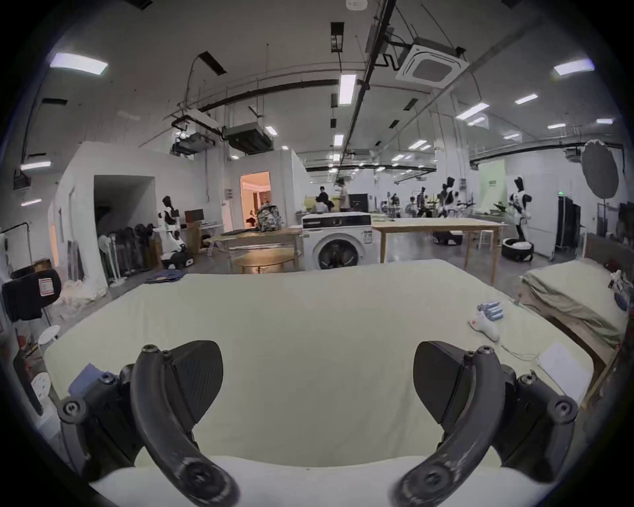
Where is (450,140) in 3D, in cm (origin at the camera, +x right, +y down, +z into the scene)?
(462.1, -393.0, 462.2)

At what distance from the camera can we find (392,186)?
24.379 feet

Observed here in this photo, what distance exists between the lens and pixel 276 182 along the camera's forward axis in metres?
6.148

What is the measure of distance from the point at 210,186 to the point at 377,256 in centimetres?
613.6

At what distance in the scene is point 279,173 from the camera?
6077mm

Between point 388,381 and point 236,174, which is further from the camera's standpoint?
point 236,174

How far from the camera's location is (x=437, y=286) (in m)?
0.729

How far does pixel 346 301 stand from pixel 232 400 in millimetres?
530

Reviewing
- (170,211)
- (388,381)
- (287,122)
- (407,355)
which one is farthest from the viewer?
(287,122)

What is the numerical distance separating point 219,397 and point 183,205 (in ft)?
20.098

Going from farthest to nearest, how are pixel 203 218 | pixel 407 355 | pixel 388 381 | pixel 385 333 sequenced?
1. pixel 203 218
2. pixel 385 333
3. pixel 407 355
4. pixel 388 381

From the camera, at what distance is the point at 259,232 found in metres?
1.722

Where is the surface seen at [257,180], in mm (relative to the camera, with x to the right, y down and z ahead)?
(-2253, -2795, 6560)

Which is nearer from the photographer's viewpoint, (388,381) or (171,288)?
(388,381)

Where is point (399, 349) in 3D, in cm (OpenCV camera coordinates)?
(21.7, 25.3, 42.4)

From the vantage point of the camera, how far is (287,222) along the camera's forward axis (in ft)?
21.178

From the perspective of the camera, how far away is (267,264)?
1.751m

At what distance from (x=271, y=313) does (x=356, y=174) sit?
8262 millimetres

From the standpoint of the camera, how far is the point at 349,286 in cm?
85.1

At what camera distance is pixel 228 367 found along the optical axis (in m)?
0.393

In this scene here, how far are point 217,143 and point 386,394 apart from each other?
7.274 metres

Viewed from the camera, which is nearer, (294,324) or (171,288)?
(294,324)

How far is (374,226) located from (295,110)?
25.255ft
